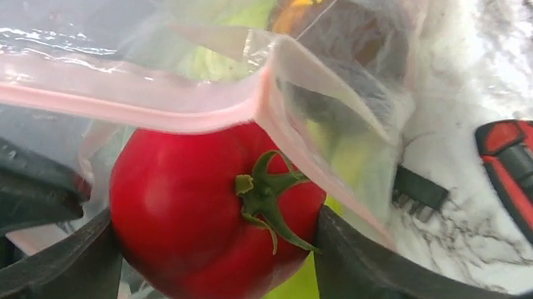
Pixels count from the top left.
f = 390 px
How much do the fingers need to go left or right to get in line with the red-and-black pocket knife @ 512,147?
Right by 15.0 centimeters.
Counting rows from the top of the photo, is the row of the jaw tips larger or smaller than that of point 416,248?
Smaller.
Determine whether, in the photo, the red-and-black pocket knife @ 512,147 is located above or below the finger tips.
Above.
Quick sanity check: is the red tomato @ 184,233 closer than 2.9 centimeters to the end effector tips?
No.
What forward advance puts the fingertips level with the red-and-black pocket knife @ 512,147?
~5.2 centimeters.
